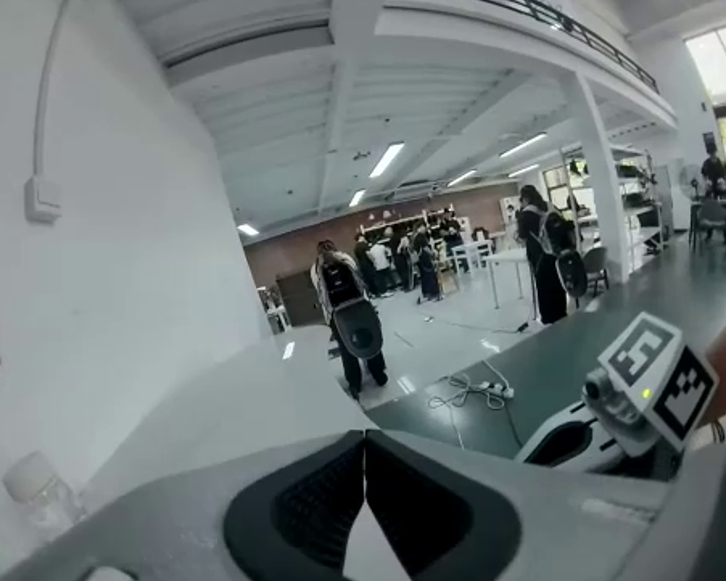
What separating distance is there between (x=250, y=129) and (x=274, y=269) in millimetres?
3181

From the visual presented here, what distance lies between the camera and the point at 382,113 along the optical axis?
111.33 inches

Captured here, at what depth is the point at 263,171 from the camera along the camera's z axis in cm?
335.8

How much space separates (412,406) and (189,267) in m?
1.52

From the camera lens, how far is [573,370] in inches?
46.12

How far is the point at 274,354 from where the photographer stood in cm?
82.4

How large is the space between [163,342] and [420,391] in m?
1.49

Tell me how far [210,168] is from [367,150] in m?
2.73

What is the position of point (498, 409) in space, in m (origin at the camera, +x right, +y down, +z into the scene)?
(0.756, 0.657, 1.154)

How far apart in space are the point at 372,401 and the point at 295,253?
385.3 centimetres

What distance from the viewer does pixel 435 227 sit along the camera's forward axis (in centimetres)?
494.6

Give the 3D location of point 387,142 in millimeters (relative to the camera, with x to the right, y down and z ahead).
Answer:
(389, -2464, 3727)

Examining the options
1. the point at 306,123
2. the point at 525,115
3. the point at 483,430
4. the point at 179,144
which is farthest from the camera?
the point at 525,115

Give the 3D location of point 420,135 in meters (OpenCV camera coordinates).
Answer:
(0.970, -2.655, 3.759)

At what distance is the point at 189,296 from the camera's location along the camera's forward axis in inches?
39.95

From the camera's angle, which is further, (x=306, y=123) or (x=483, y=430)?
(x=306, y=123)

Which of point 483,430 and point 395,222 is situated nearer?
point 483,430

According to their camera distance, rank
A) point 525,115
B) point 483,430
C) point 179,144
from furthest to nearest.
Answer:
point 525,115, point 179,144, point 483,430

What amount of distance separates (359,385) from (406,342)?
112.0 centimetres

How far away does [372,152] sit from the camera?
3.97 meters

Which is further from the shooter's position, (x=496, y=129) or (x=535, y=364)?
(x=496, y=129)

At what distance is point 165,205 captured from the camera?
38.97 inches

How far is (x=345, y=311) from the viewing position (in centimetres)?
192.2
